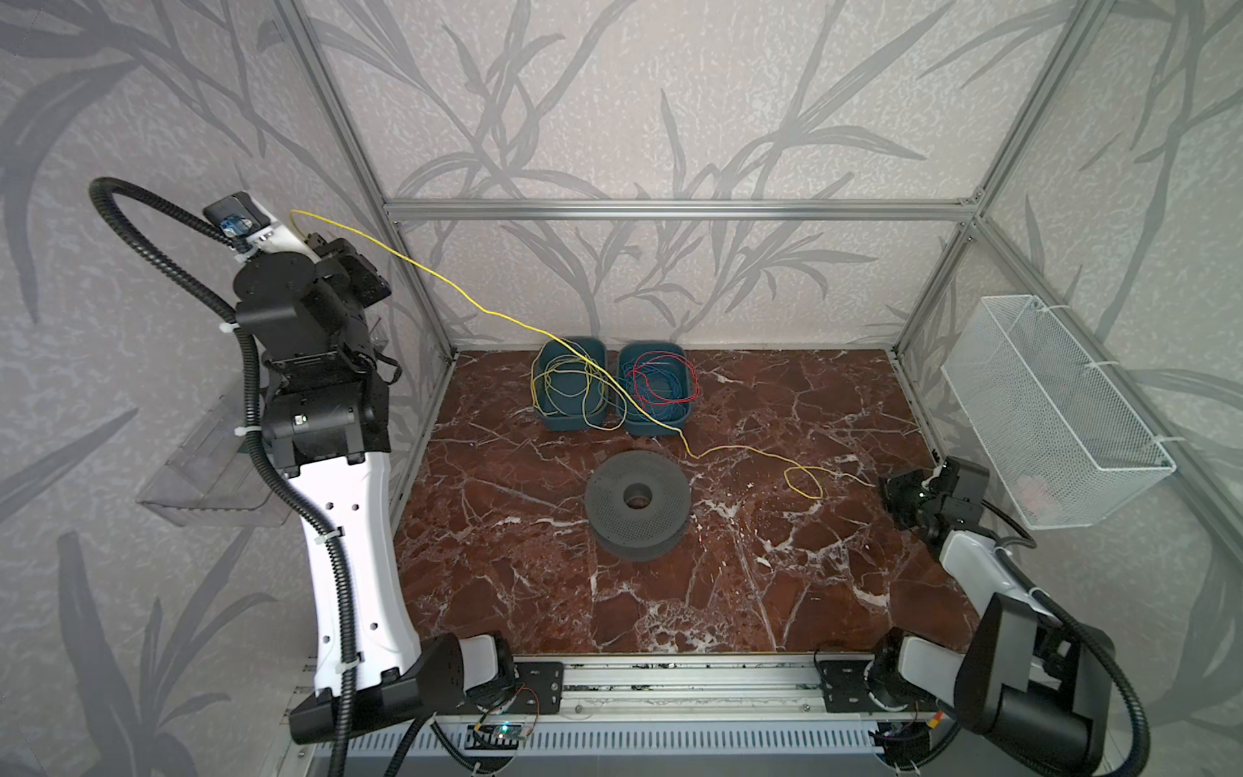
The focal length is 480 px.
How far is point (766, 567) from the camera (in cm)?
88.4
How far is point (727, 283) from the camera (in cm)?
114.0
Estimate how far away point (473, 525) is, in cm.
93.4
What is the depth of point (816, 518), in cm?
94.7
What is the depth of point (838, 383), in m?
1.177
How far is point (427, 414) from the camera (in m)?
1.171
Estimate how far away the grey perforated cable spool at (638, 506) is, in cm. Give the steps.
Edges: (586, 506), (689, 506)
Physical span ~ 19.1 cm
Span in the image = 689 - 586 = 103 px
Depth = focal length * physical span / span in the image = 480 * 19.1 / 103 = 89.0 cm
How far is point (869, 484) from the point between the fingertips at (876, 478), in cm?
2.2
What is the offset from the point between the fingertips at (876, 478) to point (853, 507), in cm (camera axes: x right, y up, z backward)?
-1.9, -6.9, -5.7
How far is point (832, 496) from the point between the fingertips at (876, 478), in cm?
10.2
